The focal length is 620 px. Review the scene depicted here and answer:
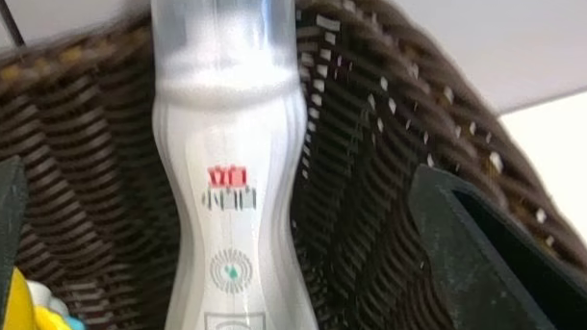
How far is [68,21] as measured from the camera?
0.194 metres

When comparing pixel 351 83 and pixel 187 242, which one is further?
pixel 351 83

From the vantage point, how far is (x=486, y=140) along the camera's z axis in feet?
0.547

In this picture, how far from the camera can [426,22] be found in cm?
25.0

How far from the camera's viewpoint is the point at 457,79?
0.179 m

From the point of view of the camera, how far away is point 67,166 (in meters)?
0.218

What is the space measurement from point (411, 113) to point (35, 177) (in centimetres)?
13.0

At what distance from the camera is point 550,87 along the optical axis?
310 mm

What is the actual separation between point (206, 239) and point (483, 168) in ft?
0.237

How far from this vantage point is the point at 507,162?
16.3 cm

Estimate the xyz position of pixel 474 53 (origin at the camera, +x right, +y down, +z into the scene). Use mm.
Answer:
(72, -45, 274)

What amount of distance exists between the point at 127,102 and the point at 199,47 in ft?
0.176

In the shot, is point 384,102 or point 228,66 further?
point 384,102

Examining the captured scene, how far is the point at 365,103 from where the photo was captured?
0.201 m

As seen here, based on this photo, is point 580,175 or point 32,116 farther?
point 580,175

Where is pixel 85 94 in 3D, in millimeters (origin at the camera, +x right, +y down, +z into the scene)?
(-70, -24, 201)
